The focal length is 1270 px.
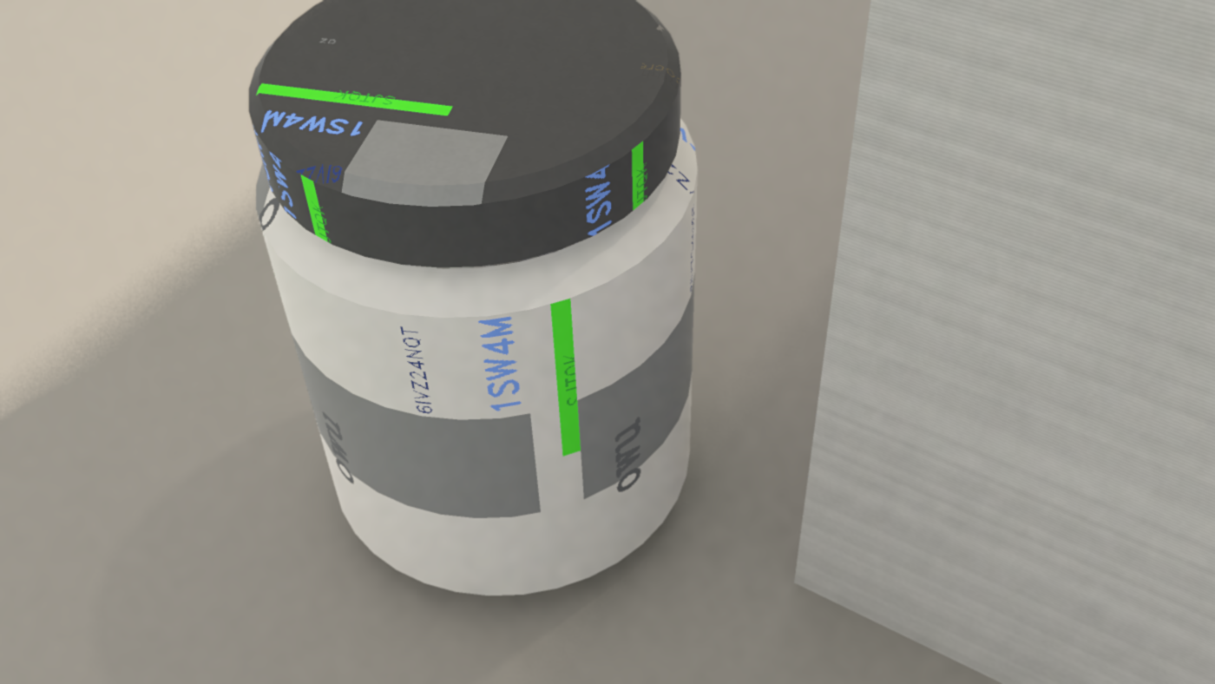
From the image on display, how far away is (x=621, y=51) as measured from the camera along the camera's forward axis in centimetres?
19.3

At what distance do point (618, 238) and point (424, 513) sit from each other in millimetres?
63

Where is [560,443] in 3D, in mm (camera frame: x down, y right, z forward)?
(16, -8, 205)

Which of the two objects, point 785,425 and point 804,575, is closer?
point 804,575

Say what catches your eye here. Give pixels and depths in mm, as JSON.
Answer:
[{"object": "jar", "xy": [486, 275], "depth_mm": 182}]

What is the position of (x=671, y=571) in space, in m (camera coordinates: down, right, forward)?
(0.043, 0.012, 0.241)

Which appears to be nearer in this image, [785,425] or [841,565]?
[841,565]

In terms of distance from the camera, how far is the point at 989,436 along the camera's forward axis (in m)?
0.187

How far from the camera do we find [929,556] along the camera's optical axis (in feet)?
0.695

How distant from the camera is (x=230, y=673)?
22.8cm

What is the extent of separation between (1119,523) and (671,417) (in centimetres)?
7.6

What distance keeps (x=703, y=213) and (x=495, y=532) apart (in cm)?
12.5

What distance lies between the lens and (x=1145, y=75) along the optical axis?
0.140 metres

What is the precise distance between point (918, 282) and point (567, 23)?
6.9 cm

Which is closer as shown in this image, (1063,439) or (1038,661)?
(1063,439)

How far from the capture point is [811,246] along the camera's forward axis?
30.7 centimetres

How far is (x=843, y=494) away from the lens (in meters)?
0.214

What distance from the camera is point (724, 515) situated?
0.821ft
